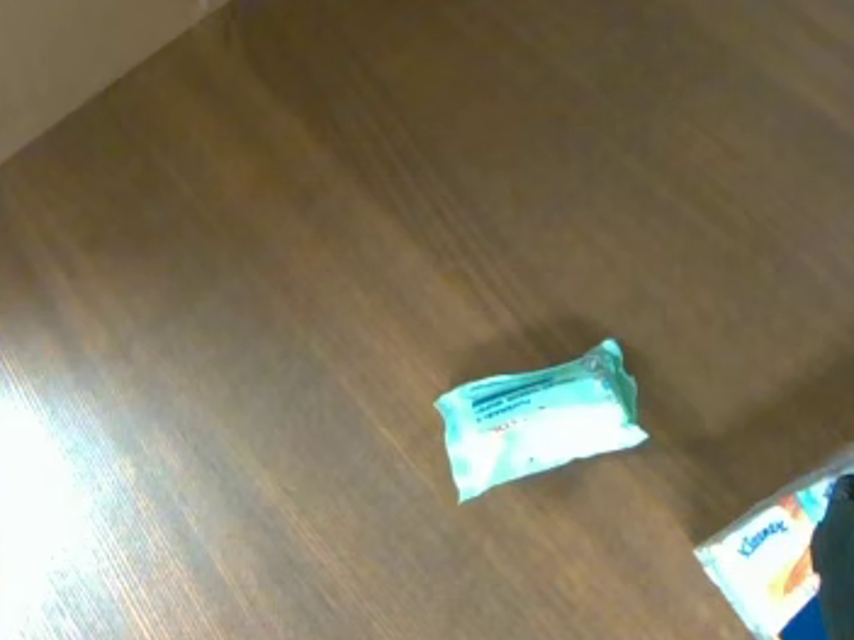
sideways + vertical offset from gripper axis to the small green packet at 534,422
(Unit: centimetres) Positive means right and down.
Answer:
[5.6, 21.6]
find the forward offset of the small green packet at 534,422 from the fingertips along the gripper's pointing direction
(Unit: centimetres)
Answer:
29.0
